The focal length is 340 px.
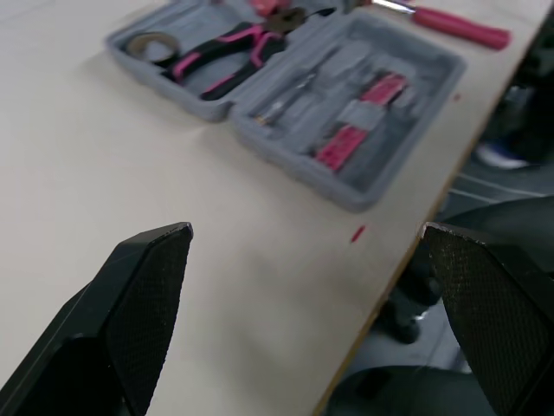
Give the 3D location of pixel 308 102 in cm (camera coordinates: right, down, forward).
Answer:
(2.5, -8.3, 27.1)

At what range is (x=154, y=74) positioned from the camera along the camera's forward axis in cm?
26.0

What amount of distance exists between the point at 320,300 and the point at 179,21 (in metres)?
0.276

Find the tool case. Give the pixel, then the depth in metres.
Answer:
(415,63), 0.319 metres

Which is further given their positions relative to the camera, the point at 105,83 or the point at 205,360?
the point at 105,83

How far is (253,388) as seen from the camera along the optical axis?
0.169 m

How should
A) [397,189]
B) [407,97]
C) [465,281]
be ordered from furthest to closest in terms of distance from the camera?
1. [407,97]
2. [397,189]
3. [465,281]

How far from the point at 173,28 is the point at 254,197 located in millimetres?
190

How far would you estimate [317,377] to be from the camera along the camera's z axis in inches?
6.99

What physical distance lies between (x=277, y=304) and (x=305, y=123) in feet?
0.452

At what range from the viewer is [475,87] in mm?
328

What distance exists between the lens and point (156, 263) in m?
0.074

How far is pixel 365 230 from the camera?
0.746ft

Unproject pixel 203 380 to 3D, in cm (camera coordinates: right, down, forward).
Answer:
(-3.7, 8.7, 16.7)

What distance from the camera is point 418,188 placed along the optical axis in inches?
10.00

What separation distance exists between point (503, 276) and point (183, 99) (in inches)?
9.29

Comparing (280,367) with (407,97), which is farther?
(407,97)

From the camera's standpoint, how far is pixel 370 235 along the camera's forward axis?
0.226m
